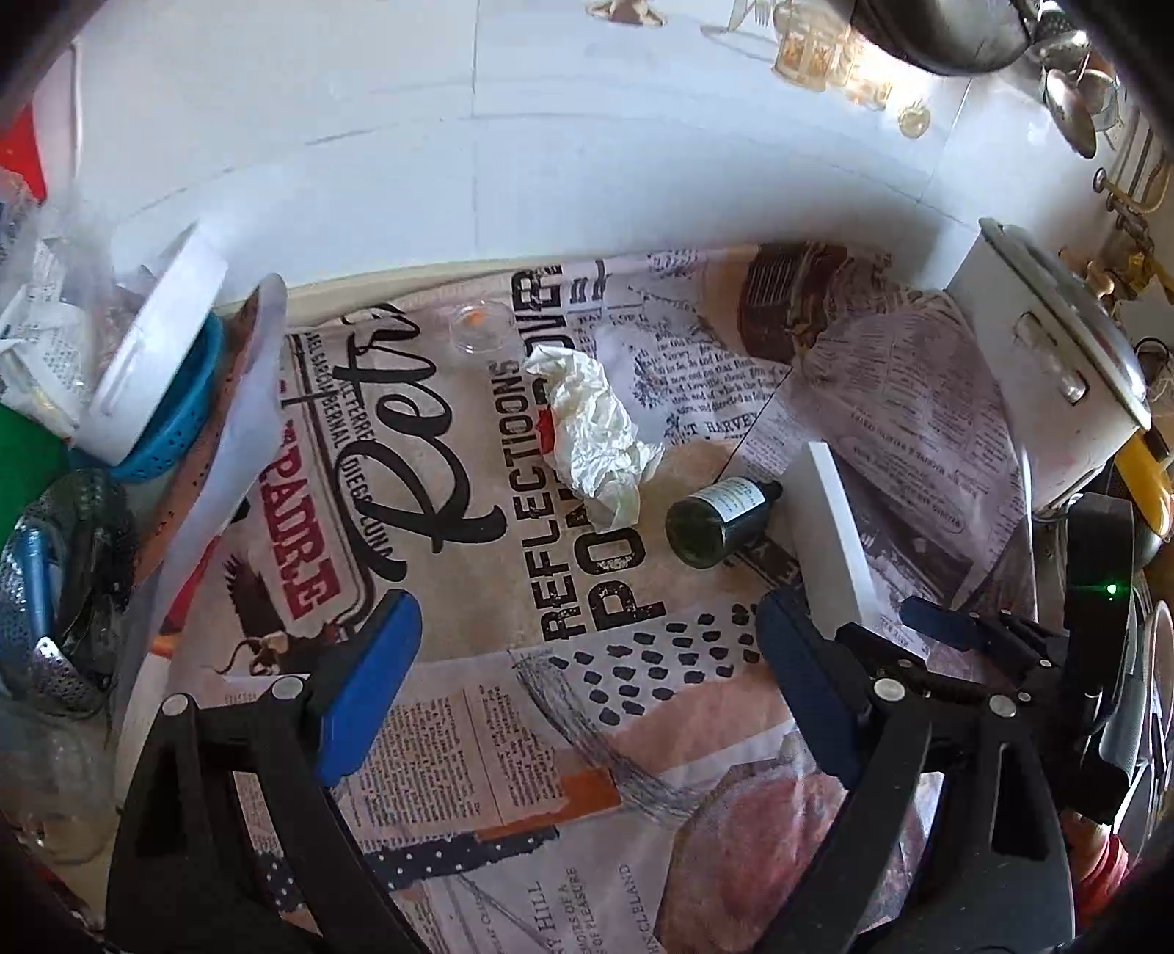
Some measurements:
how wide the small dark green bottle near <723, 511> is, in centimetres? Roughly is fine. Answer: 4 cm
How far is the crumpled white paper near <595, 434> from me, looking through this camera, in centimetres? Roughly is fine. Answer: 25 cm
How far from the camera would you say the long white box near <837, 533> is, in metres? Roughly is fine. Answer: 0.22 m
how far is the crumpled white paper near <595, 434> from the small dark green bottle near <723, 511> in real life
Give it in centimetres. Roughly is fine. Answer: 8 cm
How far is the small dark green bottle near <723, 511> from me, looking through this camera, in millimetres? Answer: 223 mm
